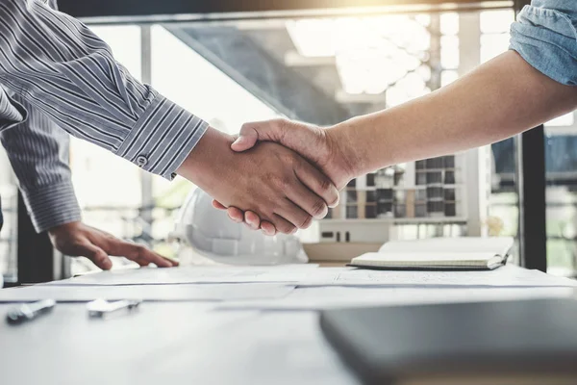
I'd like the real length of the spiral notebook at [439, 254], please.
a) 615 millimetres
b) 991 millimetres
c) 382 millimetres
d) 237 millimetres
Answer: d
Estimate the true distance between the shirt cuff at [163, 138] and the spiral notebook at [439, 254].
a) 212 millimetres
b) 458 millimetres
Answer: b
